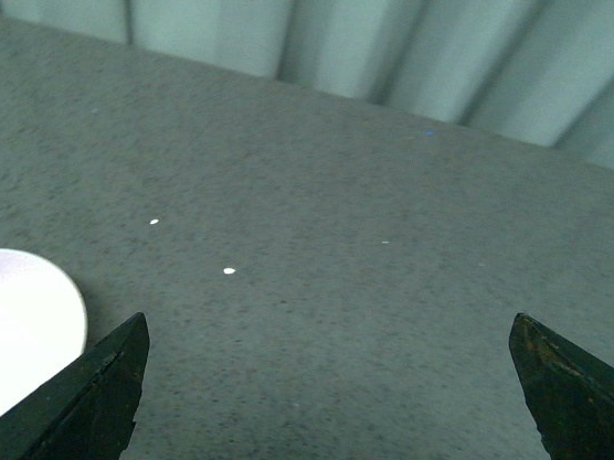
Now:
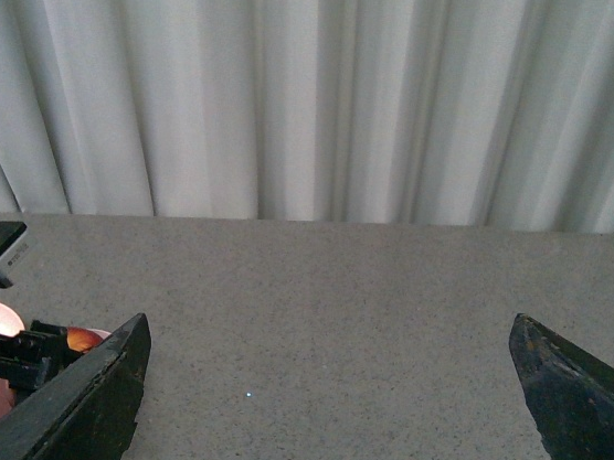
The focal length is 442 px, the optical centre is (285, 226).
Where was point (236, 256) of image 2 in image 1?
[246, 136]
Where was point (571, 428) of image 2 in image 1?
on the gripper
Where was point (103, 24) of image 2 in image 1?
out of view
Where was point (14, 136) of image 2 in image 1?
out of view
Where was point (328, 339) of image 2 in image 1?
[366, 296]
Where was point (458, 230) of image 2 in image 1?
[534, 150]
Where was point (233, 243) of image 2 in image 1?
[242, 113]
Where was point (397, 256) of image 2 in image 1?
[457, 177]
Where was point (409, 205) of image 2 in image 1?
[477, 101]
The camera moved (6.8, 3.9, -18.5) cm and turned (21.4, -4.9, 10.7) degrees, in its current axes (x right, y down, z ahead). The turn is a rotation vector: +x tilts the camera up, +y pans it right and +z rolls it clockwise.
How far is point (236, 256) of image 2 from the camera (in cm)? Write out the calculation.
Same point in image 1: (246, 136)
Lens distortion: small
Corrected for the turn = (246, 136) rotated by (-21.4, 4.9, -10.7) degrees = (284, 307)
Parallax in y = 307 − 256 = 51 px
Pixels from centre = 307 − 226 = 81 px
Depth = (focal length × move down − pixels from centre × move ahead) ÷ parallax = (442 × 3.9 − 81 × (-18.5)) ÷ 51 = (1723.8 − (-1498.5)) ÷ 51 = 3222.3 ÷ 51 = 63.2 cm
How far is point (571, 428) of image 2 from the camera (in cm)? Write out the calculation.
Same point in image 1: it moves with the camera, so can't triangulate
Depth by eye ≈ 8.1 cm
